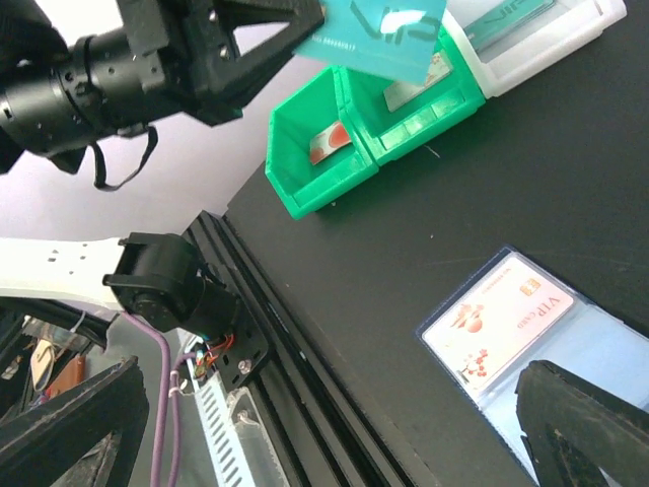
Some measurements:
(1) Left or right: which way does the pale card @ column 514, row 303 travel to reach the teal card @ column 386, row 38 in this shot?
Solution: left
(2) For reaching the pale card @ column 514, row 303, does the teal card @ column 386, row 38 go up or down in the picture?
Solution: down
